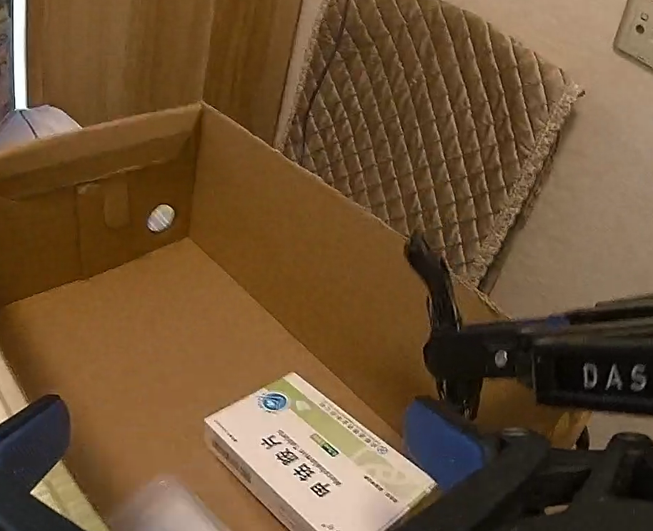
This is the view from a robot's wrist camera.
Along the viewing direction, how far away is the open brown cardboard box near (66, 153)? The camera is 312 mm from the open brown cardboard box near (66, 153).
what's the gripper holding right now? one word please nothing
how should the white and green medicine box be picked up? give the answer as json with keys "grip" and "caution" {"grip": "pinch it gently by its two long sides", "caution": "don't squeeze hard, thin card can crush"}
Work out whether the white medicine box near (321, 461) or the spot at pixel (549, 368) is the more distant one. The white medicine box near (321, 461) is the more distant one.
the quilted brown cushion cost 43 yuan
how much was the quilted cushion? 43 yuan
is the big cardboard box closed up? no, it's open
